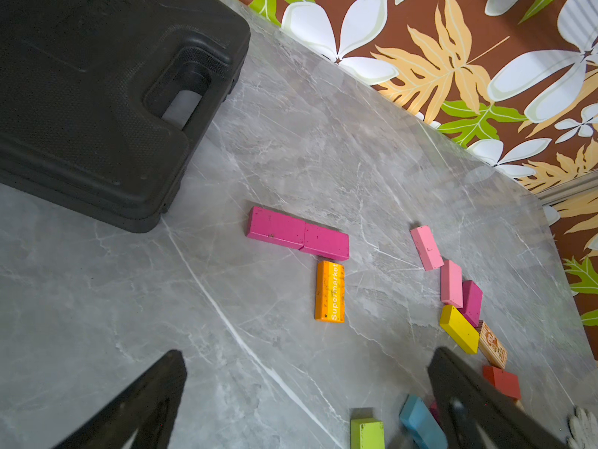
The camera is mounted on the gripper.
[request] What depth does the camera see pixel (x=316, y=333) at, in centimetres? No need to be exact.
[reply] 26 cm
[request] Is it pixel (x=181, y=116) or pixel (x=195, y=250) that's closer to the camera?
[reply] Pixel (x=195, y=250)
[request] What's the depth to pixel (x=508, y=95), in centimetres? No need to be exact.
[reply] 48 cm
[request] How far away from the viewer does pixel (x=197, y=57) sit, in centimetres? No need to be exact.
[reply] 24 cm
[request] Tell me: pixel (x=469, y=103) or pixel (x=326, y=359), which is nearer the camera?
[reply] Pixel (x=326, y=359)
